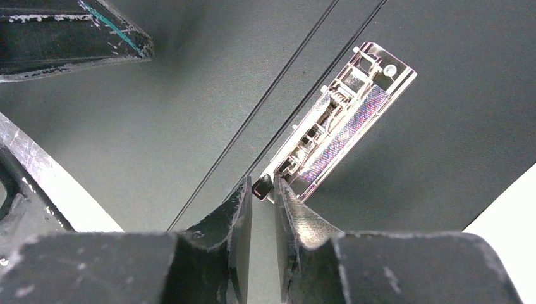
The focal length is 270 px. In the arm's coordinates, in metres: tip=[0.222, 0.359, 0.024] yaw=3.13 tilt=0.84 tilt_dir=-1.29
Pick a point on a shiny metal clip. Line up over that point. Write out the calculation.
Shiny metal clip: at (375, 77)
Spot straight below the gripper: (269, 180)
Offset right in the image ~ 0.056 m
Offset up in the image ~ 0.056 m
Image right, in the arm's axes = (cos(yaw), sin(yaw)) = (cos(3.13), sin(3.13)) = (-1.000, 0.012)
Image up, in the arm's axes = (-sin(yaw), cos(yaw)) = (-0.012, -1.000)
Move = offset right * image right + offset up * image up = 0.056 * (-1.000, 0.012) + 0.056 * (-0.012, -1.000) = (-0.057, -0.055) m
Target = tip + move = (0.222, 0.359) + (-0.057, -0.055) = (0.165, 0.304) m
Length of the move = sqrt((-0.057)**2 + (-0.055)**2) = 0.079 m
Lined up already (within 0.02 m)? 0.079 >= 0.02, so no
